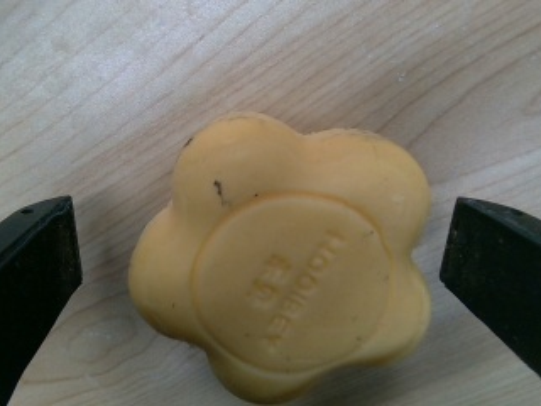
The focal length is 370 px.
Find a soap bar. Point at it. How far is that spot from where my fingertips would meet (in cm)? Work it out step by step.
Where the fingertips would meet: pixel (254, 209), depth ≈ 11.2 cm
Soap bar: pixel (278, 279), depth ≈ 6.9 cm
Ahead = object depth − fingertip depth = 6.9 − 11.2 = -4.3 cm
Right of the fingertips ≈ 0.1 cm
Down from the fingertips ≈ 1.2 cm
Straight-line distance = √(ahead² + right² + down²) = √((-4.3)² + 0.1² + 1.2²) = 4.5 cm
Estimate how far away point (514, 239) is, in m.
0.07
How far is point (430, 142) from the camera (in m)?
0.10
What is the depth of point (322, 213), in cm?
6.5
